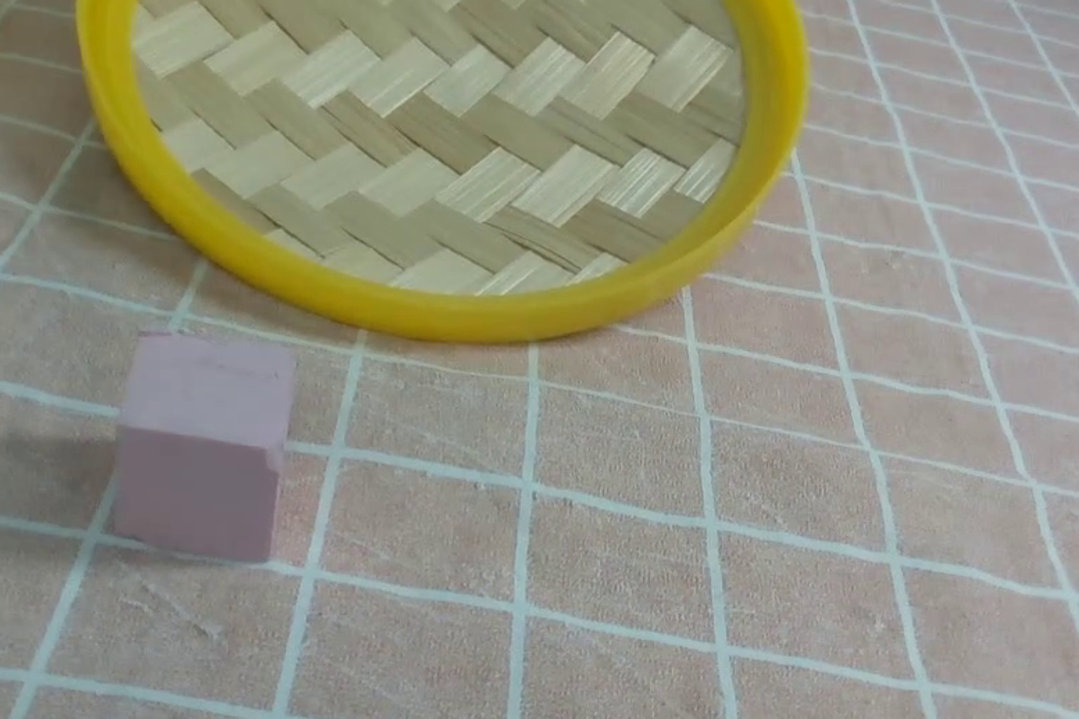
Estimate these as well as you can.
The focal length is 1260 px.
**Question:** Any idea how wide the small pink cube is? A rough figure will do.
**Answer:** Something like 3 cm.

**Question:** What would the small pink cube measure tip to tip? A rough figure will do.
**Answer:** It comes to about 5 cm.

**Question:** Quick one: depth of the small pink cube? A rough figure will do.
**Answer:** 27 cm or so.

